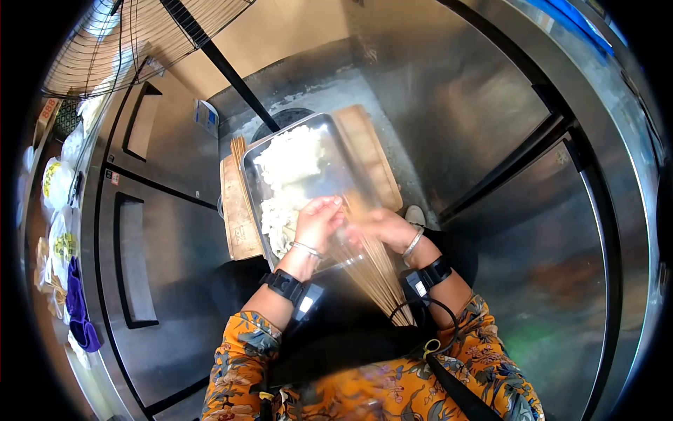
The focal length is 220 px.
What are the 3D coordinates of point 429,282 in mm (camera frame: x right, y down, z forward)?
(142, 112, 331)

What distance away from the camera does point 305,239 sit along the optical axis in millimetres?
345

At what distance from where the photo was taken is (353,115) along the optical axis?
1.845 ft

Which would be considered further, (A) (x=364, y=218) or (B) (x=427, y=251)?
(A) (x=364, y=218)

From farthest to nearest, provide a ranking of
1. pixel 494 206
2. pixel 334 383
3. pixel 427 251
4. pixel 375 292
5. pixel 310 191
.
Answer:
pixel 310 191, pixel 494 206, pixel 375 292, pixel 427 251, pixel 334 383

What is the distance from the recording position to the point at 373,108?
1.046m

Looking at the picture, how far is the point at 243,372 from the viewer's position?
0.200 m

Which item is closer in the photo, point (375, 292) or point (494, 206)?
point (375, 292)

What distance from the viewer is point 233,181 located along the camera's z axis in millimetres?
588

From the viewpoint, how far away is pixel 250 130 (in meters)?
1.057

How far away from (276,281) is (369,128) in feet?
1.457

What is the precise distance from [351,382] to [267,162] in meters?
0.486

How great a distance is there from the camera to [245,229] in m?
0.549

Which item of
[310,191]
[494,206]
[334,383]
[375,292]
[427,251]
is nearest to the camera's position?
[334,383]

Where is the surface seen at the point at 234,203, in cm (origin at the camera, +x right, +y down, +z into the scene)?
(-32.2, -3.4, 57.1)

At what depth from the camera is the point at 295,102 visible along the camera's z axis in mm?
1059

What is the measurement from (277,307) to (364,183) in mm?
342

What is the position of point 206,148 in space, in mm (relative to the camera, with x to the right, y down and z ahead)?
(-602, -293, 761)

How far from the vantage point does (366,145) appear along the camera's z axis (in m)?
0.535

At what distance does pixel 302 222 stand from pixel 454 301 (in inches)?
11.62

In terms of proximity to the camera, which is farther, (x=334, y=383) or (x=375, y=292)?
(x=375, y=292)

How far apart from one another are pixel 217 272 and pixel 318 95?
1.026 metres

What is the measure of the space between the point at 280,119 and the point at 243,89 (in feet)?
1.369
